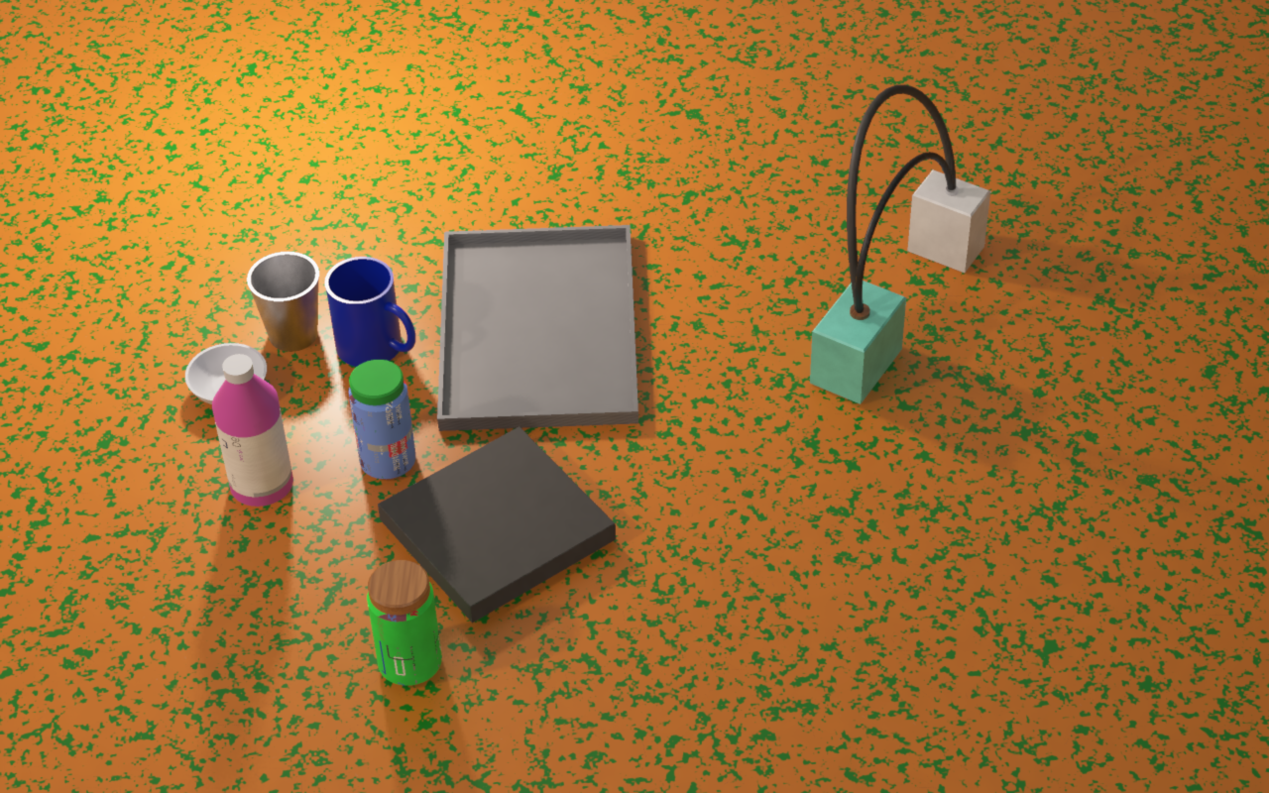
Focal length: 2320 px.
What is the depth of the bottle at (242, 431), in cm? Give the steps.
True span ≈ 6.7 cm
Endpoints: (218, 436), (282, 423)
Span in pixels = √((282 − 218)² + (436 − 423)²) = 65 px
Depth = focal length × true span / span in pixels = 2320 × 6.7 / 65 = 239.1 cm
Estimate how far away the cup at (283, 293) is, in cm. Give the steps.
True span ≈ 11.0 cm
Endpoints: (283, 252), (283, 350)
Span in pixels = 350 − 252 = 98 px
Depth = focal length × true span / span in pixels = 2320 × 11.0 / 98 = 260.4 cm
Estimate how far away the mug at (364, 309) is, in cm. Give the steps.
True span ≈ 7.4 cm
Endpoints: (330, 316), (396, 304)
Span in pixels = √((396 − 330)² + (316 − 304)²) = 67 px
Depth = focal length × true span / span in pixels = 2320 × 7.4 / 67 = 256.2 cm
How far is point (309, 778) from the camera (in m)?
2.212
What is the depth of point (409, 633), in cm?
222.2
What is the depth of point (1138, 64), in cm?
293.7
